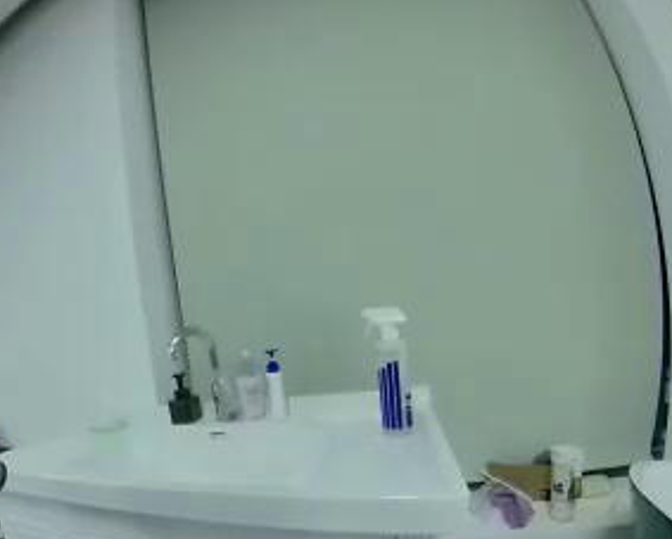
Depth-wise, how much farther is the spot at pixel (286,243) than the spot at pixel (186,447) (m)? No need to be exact. -> ~0.47 meters
Give the depth of the spot at pixel (307,274) relative to the camera. (in m) No need to be exact. -> ~1.09 meters
From the viewpoint of this shot, is the spot at pixel (350,516) under 0.6 meters away? -> Yes
I'm wondering how far the spot at pixel (350,516) is from the spot at pixel (307,274). (in m) No need to be exact. -> ~0.80 meters
Tell me how far into the scene the spot at pixel (395,148) sits, measured from the camera. (in m) No need to be exact. -> ~1.10 meters
Is the separation between the spot at pixel (255,309) and the camera under 0.59 meters? -> No
For this image, determine the depth of the spot at pixel (186,321). (in m) No need to be exact. -> ~1.13 meters
